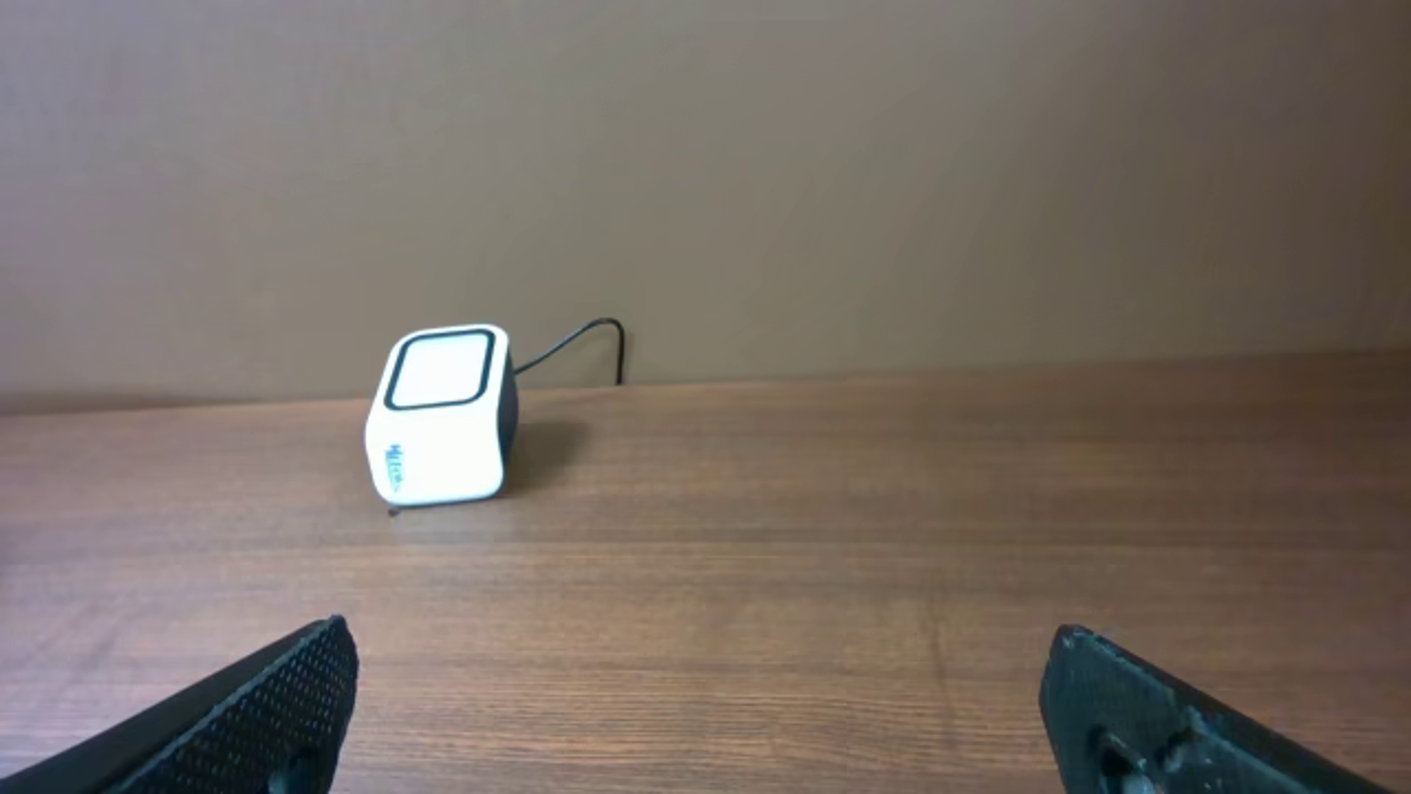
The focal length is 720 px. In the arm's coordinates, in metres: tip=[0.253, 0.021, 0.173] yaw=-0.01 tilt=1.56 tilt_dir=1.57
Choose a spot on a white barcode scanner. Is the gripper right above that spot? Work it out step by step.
White barcode scanner: pixel (444, 417)
Where the gripper would land: below the image
Offset right in the image ≈ -0.184 m
Offset up in the image ≈ 0.349 m
Image right, in the arm's axes = (cos(yaw), sin(yaw)) = (cos(-0.01), sin(-0.01)) = (1.000, -0.010)
Image up, in the arm's axes = (-sin(yaw), cos(yaw)) = (0.010, 1.000)
Move = offset right × image right + offset up × image up = -0.184 × (1.000, -0.010) + 0.349 × (0.010, 1.000) = (-0.181, 0.351) m
Target = tip + move = (0.253, 0.021) + (-0.181, 0.351) = (0.072, 0.372) m
Length of the move = √((-0.181)² + 0.351²) = 0.395 m
Lined up (within 0.02 m)? 0.395 ≥ 0.02, so no
